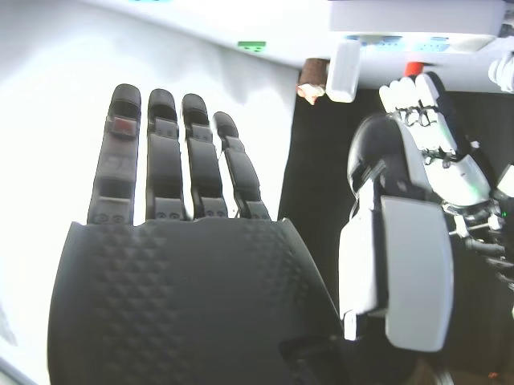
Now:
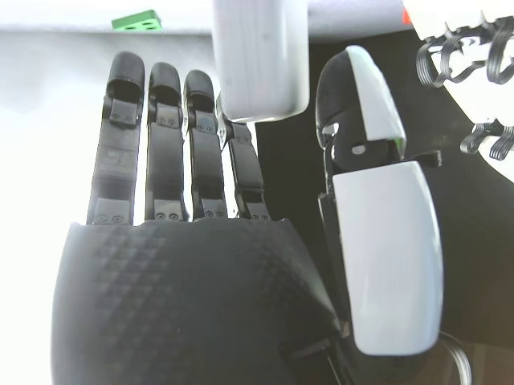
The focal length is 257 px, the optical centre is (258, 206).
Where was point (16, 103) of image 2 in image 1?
[166, 70]
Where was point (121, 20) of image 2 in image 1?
[244, 42]
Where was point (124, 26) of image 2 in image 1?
[244, 46]
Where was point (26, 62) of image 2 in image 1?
[179, 49]
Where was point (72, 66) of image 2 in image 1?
[200, 58]
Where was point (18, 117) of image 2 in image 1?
[164, 78]
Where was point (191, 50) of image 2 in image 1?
[264, 71]
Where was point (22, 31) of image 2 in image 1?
[182, 31]
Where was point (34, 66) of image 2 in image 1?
[182, 52]
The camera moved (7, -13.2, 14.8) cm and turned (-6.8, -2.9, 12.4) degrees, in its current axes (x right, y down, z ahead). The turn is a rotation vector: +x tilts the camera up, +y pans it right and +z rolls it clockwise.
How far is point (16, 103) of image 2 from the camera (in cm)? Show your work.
In image 1: (166, 70)
Lens distortion: too large to triangulate
Estimated depth ≈ 25.0 cm
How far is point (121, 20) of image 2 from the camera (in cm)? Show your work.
In image 1: (244, 42)
Lens distortion: too large to triangulate
Estimated depth ≈ 24.9 cm
